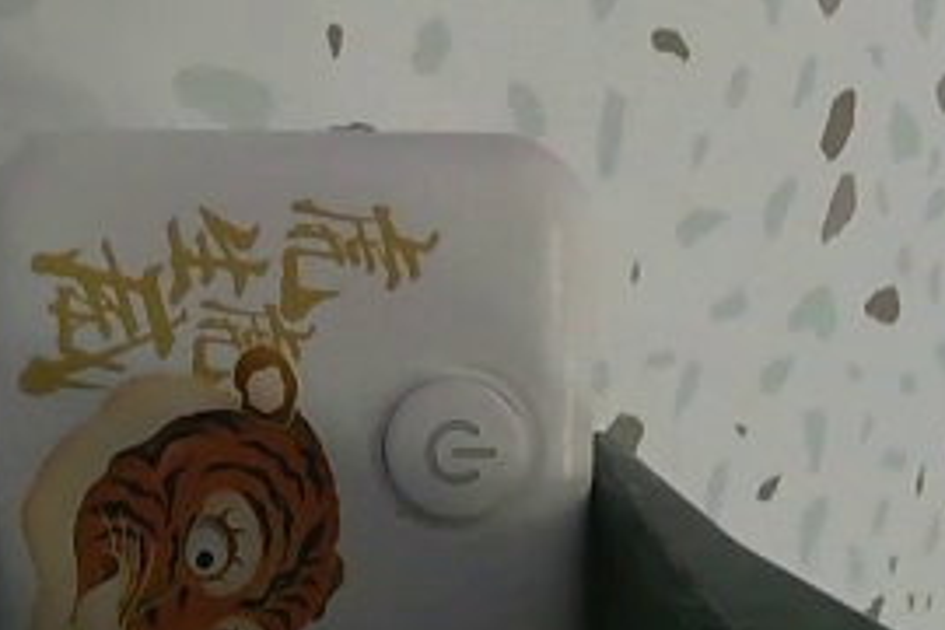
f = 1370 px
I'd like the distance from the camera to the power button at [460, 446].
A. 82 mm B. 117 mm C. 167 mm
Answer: B
